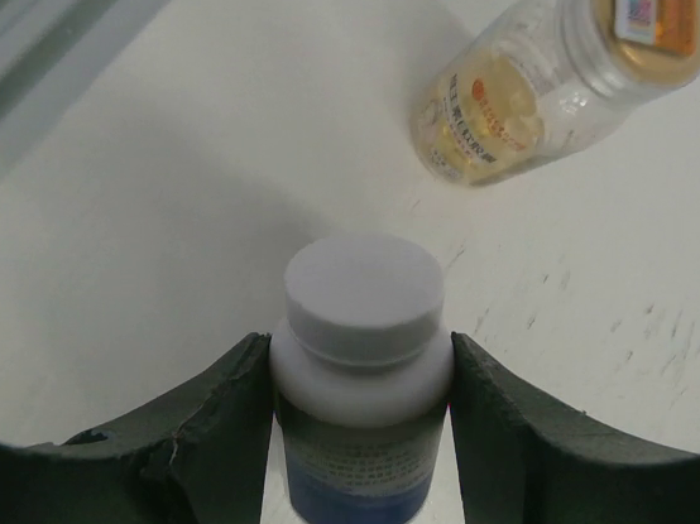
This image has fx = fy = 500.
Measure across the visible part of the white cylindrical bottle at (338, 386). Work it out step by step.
Actual span ~ 4.2 cm
Edges: (276, 386), (449, 386)
Span in the image = 449 - 276 = 173 px
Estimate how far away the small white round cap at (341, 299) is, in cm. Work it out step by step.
Actual span ~ 3.4 cm
Edges: (286, 299), (442, 299)
Span in the image = 442 - 286 = 156 px
Depth = focal length * actual span / span in the image = 500 * 3.4 / 156 = 10.9 cm
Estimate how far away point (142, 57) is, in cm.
16.9
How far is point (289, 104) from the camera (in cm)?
18.5
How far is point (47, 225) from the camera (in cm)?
15.9
